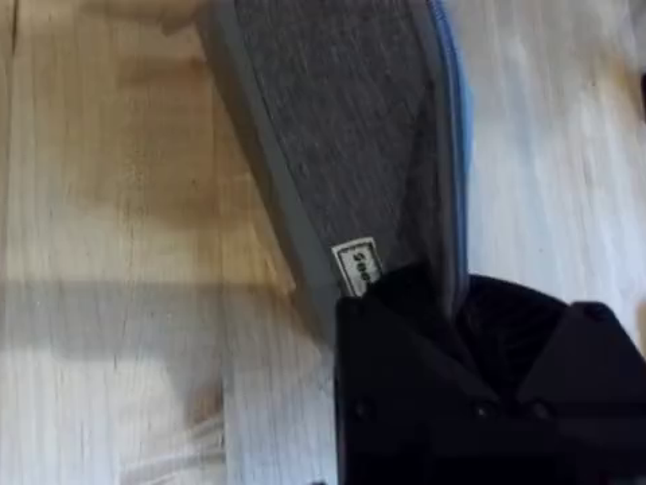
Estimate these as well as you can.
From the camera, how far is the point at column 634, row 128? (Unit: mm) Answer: 361 mm.
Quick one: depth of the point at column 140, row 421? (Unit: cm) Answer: 22.3 cm.
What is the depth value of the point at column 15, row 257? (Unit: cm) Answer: 22.0 cm.
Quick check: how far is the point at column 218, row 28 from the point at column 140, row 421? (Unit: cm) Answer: 20.4 cm.
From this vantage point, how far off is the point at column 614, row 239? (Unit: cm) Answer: 33.5 cm.
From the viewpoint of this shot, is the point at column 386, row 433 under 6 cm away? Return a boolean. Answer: False
